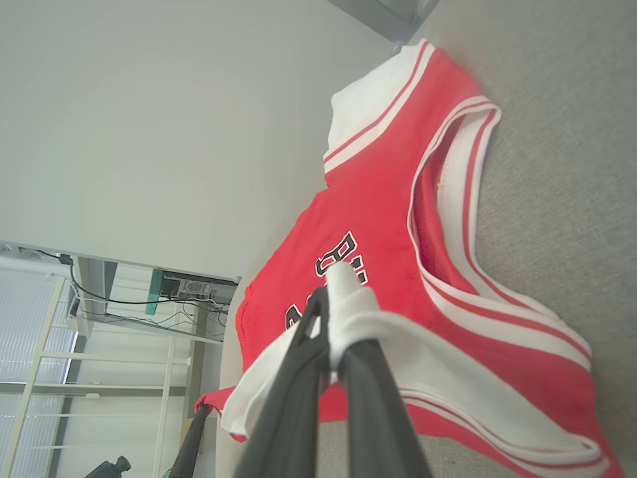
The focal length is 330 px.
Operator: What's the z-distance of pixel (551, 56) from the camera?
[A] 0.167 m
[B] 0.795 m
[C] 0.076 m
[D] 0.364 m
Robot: [A] 0.167 m
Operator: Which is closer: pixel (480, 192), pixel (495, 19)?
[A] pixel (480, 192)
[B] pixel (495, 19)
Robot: [A] pixel (480, 192)
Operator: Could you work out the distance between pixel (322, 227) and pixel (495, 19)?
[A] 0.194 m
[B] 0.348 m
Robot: [A] 0.194 m
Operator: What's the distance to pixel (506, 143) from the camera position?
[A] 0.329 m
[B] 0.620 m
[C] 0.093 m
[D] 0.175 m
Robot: [D] 0.175 m
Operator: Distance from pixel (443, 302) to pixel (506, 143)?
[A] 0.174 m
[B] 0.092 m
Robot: [B] 0.092 m
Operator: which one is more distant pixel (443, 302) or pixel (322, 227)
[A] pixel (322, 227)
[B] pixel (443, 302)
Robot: [A] pixel (322, 227)
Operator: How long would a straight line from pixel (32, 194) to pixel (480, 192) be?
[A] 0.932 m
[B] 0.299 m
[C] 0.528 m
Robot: [A] 0.932 m
